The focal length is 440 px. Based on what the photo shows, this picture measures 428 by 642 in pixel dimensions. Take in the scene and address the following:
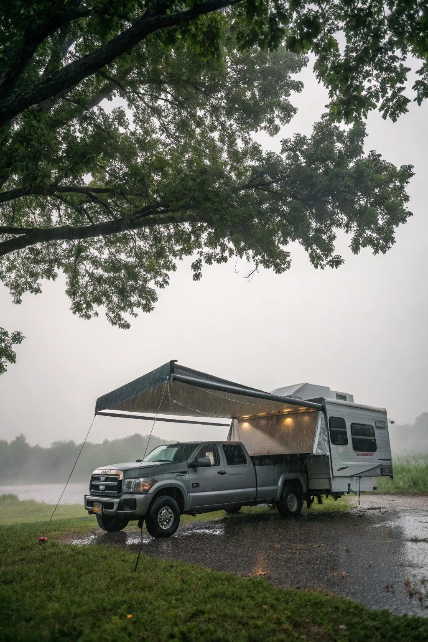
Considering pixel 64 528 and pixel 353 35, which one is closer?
pixel 353 35

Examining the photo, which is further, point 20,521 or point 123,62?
point 20,521

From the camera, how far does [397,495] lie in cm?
1681

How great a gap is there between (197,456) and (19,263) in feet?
38.2

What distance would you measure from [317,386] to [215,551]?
616 centimetres

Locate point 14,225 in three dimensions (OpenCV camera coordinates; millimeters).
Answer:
(-7209, -3435, 15914)

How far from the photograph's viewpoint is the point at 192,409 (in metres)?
11.8

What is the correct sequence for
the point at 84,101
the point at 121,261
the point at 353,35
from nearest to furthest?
the point at 353,35 < the point at 84,101 < the point at 121,261

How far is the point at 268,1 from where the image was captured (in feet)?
23.9

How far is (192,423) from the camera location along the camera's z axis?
44.7 ft

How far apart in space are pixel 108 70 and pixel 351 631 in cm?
1359

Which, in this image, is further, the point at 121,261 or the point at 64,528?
the point at 121,261

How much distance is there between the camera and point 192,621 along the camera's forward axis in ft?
13.3

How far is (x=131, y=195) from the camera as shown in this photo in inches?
487

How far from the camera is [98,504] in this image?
337 inches

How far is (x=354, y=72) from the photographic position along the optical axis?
27.8ft

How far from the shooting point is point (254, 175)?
523 inches

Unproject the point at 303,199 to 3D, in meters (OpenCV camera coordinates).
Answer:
(2.72, -3.69, 13.35)

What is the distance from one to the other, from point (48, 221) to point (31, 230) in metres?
4.51

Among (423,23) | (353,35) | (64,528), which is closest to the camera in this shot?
(423,23)

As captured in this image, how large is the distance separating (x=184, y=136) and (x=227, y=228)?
4.90 m

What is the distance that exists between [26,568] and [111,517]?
320 centimetres

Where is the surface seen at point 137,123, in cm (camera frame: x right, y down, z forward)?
(-248, -642, 1430)
